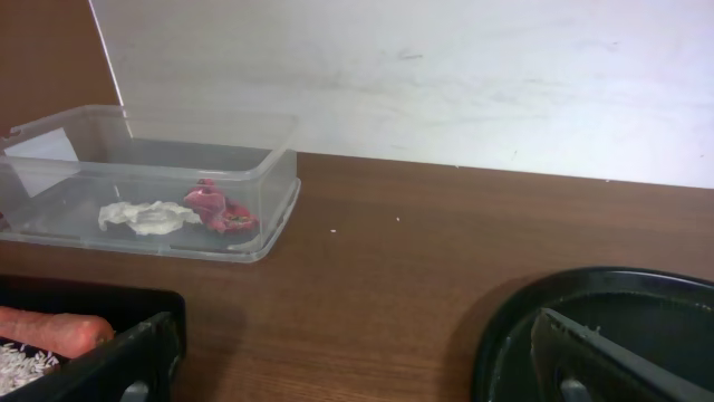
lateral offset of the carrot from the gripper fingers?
20.8 cm left, roughly.
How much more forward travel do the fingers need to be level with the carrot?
Approximately 11.9 cm.
